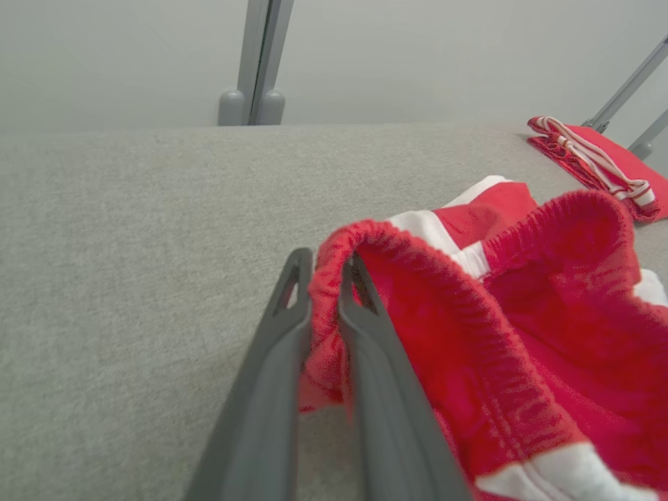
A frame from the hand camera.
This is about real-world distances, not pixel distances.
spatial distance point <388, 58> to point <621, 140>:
34.3in.
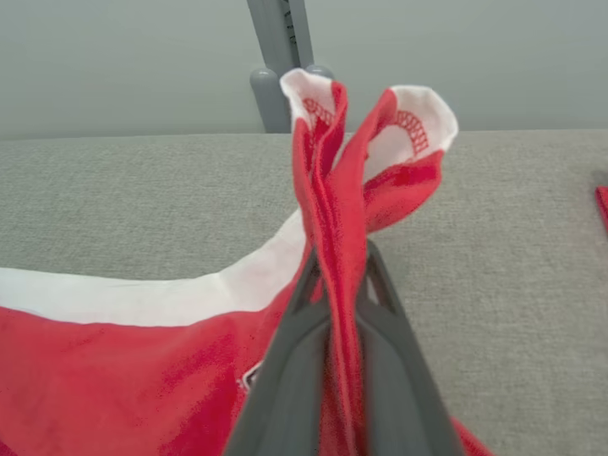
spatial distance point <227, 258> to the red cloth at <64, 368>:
3.4in.
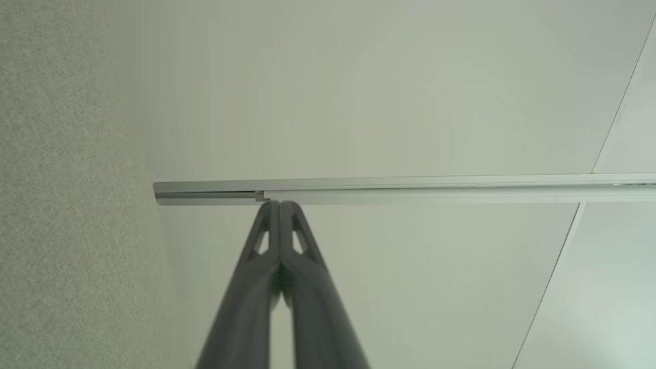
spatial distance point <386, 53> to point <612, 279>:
36.5in.
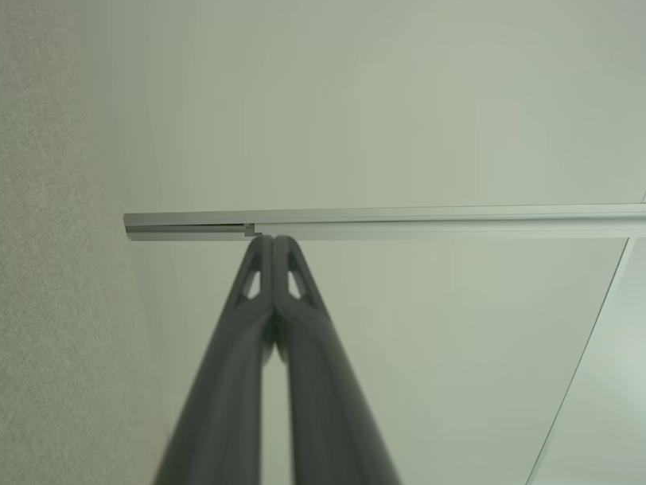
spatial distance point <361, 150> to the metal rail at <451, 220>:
9.5in.
